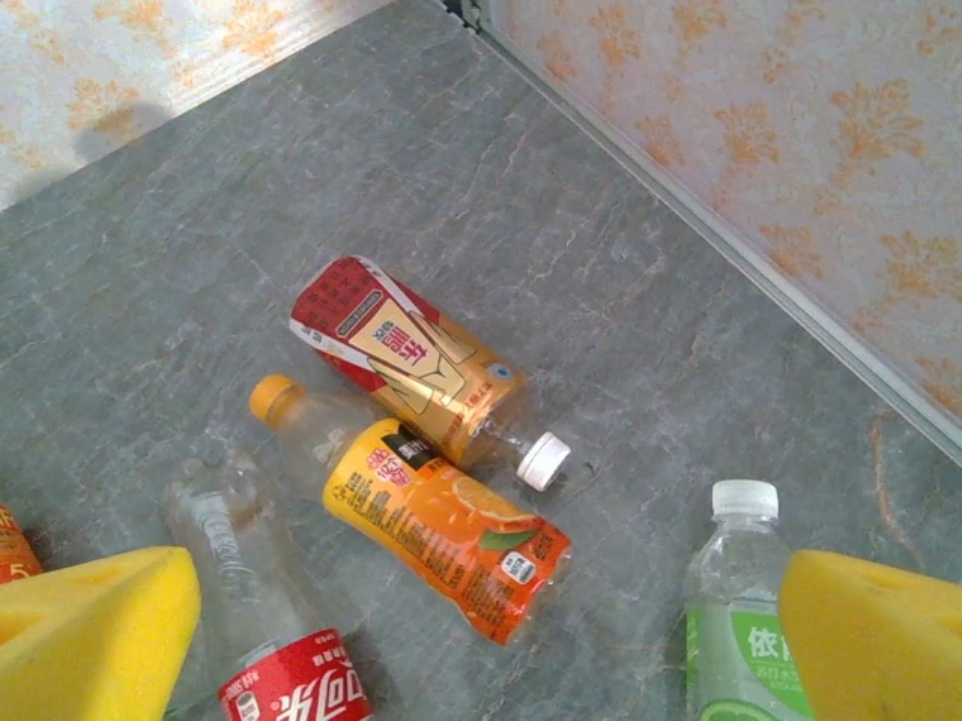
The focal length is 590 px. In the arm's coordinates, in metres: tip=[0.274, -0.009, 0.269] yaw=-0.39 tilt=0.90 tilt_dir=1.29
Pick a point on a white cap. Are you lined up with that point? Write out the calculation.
White cap: at (538, 466)
Going straight down, the gripper lands at: (549, 614)
Gap right in the picture ≈ -0.001 m
Gap up in the picture ≈ 0.072 m
Picture right, in the arm's axes = (cos(yaw), sin(yaw)) = (cos(-0.39), sin(-0.39)) = (0.925, -0.380)
Picture up, in the arm's axes = (-sin(yaw), cos(yaw)) = (0.380, 0.925)
Move = gap right × picture right + gap up × picture up = -0.001 × (0.925, -0.380) + 0.072 × (0.380, 0.925) = (0.026, 0.067) m
New position = tip + move = (0.274, -0.009) + (0.026, 0.067) = (0.300, 0.058) m
Length of the move = √(0.026² + 0.067²) = 0.072 m
Lined up (within 0.02 m)? 0.072 ≥ 0.02, so no
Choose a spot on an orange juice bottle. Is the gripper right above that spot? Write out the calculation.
Orange juice bottle: at (489, 555)
Going straight down, the gripper lands at: (549, 614)
Gap right in the picture ≈ -0.025 m
Gap up in the picture ≈ 0.026 m
Picture right, in the arm's axes = (cos(yaw), sin(yaw)) = (cos(-0.39), sin(-0.39)) = (0.925, -0.380)
Picture up, in the arm's axes = (-sin(yaw), cos(yaw)) = (0.380, 0.925)
Move = gap right × picture right + gap up × picture up = -0.025 × (0.925, -0.380) + 0.026 × (0.380, 0.925) = (-0.013, 0.034) m
New position = tip + move = (0.274, -0.009) + (-0.013, 0.034) = (0.261, 0.025) m
Length of the move = √((-0.013)² + 0.034²) = 0.036 m
Lined up (within 0.02 m)? 0.036 ≥ 0.02, so no
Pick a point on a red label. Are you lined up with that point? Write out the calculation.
Red label: at (308, 682)
Going straight down, the gripper lands at: (549, 614)
Gap right in the picture ≈ -0.110 m
Gap up in the picture ≈ -0.030 m
Picture right, in the arm's axes = (cos(yaw), sin(yaw)) = (cos(-0.39), sin(-0.39)) = (0.925, -0.380)
Picture up, in the arm's axes = (-sin(yaw), cos(yaw)) = (0.380, 0.925)
Move = gap right × picture right + gap up × picture up = -0.110 × (0.925, -0.380) + (-0.030) × (0.380, 0.925) = (-0.113, 0.014) m
New position = tip + move = (0.274, -0.009) + (-0.113, 0.014) = (0.161, 0.005) m
Length of the move = √((-0.113)² + 0.014²) = 0.114 m
Lined up (within 0.02 m)? 0.114 ≥ 0.02, so no
